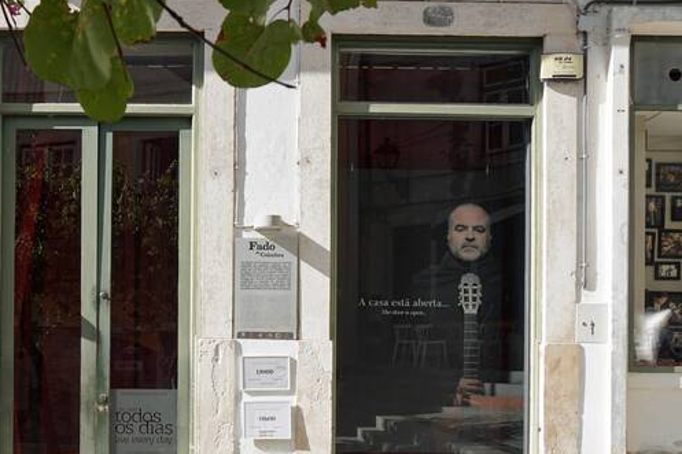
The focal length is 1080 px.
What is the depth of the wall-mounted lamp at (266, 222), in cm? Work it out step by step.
Edge pixels: (234, 225), (297, 225)
True size ~ 36.7 cm
Size in pixels = 297 - 234 = 63 px
Depth = focal length * true size / size in pixels = 1080 * 36.7 / 63 = 629.1 cm
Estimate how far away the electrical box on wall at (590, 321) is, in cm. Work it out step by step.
Edge pixels: (591, 302), (591, 344)
True size ~ 24.5 cm
Size in pixels = 344 - 302 = 42 px
Depth = focal length * true size / size in pixels = 1080 * 24.5 / 42 = 630.0 cm
